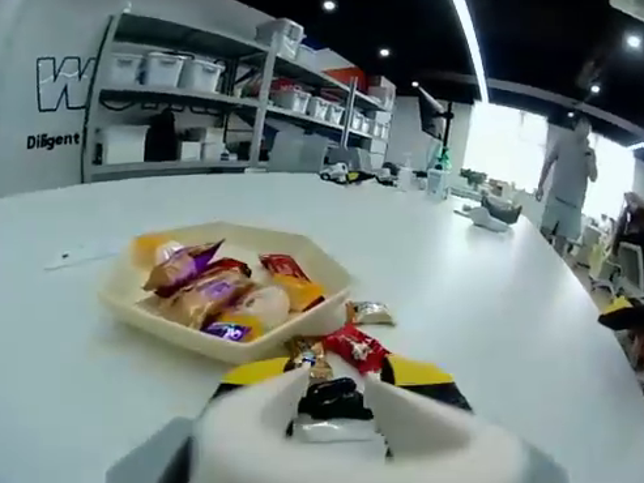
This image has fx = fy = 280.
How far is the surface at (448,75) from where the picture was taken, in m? 3.965
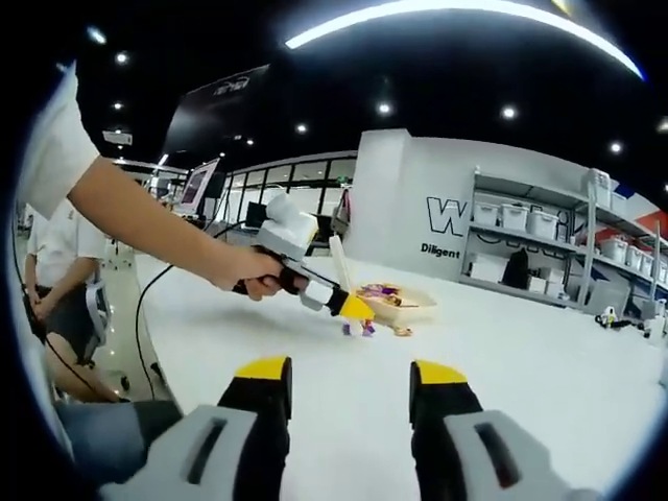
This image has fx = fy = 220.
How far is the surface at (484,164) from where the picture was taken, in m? 2.227
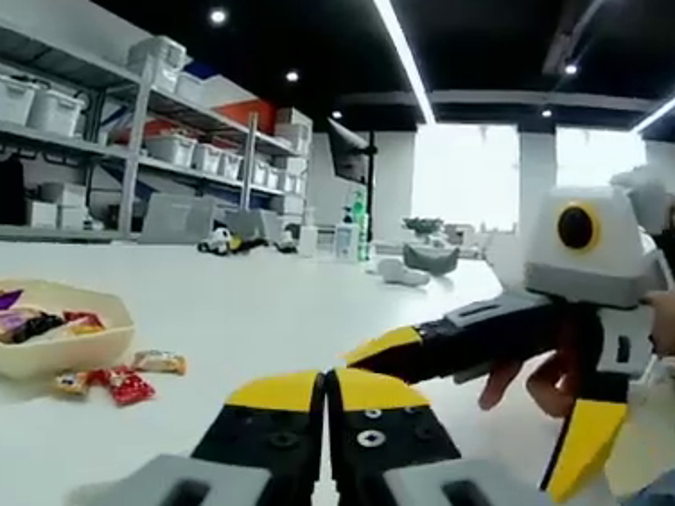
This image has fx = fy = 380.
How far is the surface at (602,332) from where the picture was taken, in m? 0.150
